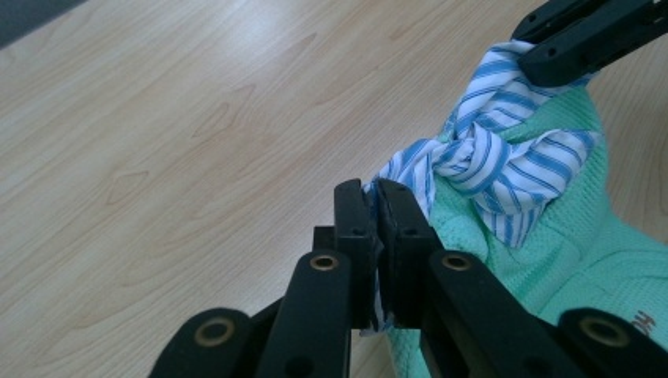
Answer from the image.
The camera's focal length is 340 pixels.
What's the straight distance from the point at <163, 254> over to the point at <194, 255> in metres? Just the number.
0.019
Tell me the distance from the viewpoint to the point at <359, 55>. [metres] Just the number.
0.272
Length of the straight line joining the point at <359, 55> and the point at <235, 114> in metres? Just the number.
0.109
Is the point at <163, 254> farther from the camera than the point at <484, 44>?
no
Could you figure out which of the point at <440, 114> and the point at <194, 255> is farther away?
point at <440, 114>
